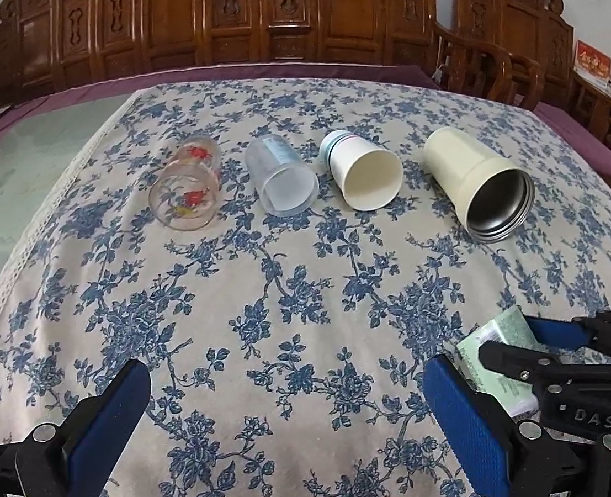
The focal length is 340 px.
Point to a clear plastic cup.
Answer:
[282,181]

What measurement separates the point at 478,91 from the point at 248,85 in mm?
708

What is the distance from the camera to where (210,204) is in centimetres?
34.2

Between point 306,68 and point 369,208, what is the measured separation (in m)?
0.962

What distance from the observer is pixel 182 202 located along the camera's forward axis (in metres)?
0.346

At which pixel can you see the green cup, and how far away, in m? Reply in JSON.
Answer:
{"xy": [479, 347], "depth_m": 0.185}

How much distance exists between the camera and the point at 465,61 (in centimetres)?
90.2

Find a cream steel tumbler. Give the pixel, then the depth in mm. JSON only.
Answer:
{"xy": [481, 181], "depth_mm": 282}

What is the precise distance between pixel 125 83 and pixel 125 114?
0.736 m

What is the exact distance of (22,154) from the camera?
0.467m

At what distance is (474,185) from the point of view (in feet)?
0.946

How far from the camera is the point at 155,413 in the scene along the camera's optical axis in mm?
195

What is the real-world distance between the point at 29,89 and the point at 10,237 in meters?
1.446

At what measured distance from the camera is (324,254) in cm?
30.8

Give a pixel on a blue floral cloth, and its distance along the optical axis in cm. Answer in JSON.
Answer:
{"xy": [288, 302], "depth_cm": 26.8}

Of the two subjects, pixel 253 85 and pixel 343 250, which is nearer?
pixel 343 250

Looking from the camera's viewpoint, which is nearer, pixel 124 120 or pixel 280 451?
pixel 280 451

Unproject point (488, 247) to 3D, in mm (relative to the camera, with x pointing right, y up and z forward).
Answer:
(197, 3, 328)

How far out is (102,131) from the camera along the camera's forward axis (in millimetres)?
491

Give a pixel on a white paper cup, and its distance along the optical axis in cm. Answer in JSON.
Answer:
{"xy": [363, 170], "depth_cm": 32.6}

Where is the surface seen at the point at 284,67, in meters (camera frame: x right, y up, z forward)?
(-0.069, 0.657, 1.107)

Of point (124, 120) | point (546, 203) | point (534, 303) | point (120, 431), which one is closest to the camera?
point (120, 431)

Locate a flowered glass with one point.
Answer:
[186,190]
